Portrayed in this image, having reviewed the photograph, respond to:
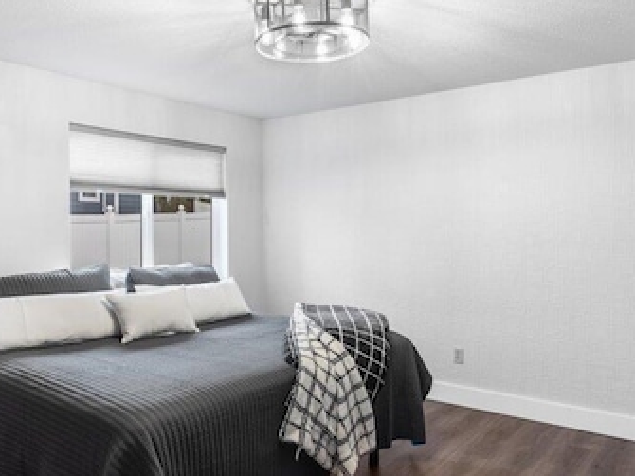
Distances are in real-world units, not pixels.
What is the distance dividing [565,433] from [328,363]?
6.57ft

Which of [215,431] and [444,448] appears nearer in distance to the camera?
[215,431]

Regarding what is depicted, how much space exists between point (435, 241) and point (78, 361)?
9.01 ft

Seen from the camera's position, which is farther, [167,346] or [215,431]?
[167,346]

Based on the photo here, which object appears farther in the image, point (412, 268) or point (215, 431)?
point (412, 268)

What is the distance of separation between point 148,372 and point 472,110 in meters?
2.99

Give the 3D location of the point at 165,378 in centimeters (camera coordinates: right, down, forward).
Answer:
(-62, 58, 232)

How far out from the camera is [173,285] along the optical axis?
12.6 feet

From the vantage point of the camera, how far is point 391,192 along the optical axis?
15.2ft

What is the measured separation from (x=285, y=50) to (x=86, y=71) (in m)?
1.78

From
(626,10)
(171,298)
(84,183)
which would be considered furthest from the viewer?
(84,183)

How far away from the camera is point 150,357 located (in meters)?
2.71

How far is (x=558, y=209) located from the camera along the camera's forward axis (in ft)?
12.7

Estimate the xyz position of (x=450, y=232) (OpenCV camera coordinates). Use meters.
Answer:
(0.99, -0.04, 4.34)

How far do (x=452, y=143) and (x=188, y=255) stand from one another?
7.84 feet

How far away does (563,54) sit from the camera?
3453mm

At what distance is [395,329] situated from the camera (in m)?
4.59

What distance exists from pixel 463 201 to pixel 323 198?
129 cm

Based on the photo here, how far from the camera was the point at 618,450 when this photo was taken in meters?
3.42

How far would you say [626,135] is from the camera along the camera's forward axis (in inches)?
142

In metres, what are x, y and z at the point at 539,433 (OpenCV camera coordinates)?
(1.42, 1.26, 3.70)

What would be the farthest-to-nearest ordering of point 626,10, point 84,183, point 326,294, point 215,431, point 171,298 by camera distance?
1. point 326,294
2. point 84,183
3. point 171,298
4. point 626,10
5. point 215,431

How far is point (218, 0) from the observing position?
2.58 metres
